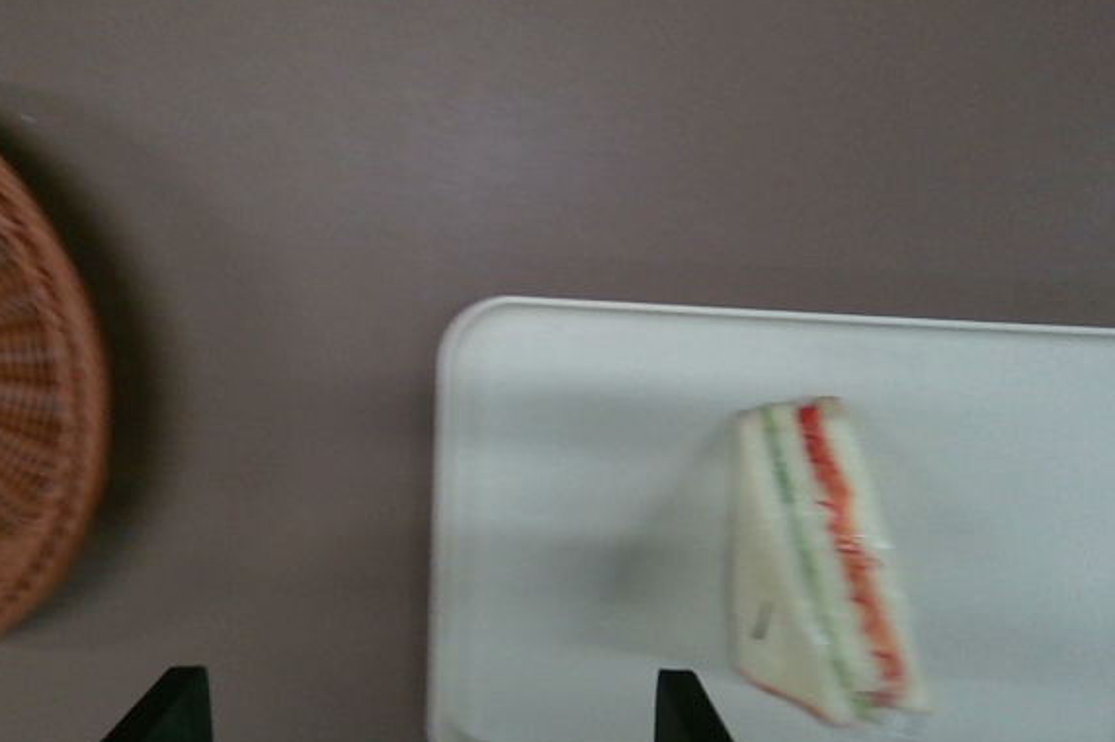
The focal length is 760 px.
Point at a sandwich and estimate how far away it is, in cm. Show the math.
Location: (826, 561)
Edge pixels: (763, 409), (844, 725)
Size in pixels = sqrt((844 - 763)**2 + (725 - 409)**2) = 326 px
Real size ~ 14.4 cm
Depth = focal length * real size / size in pixels = 760 * 14.4 / 326 = 33.6 cm
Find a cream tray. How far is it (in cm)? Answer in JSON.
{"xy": [569, 541], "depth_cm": 39.6}
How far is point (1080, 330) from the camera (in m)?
0.35
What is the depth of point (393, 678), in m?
0.42
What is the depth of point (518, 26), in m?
0.34
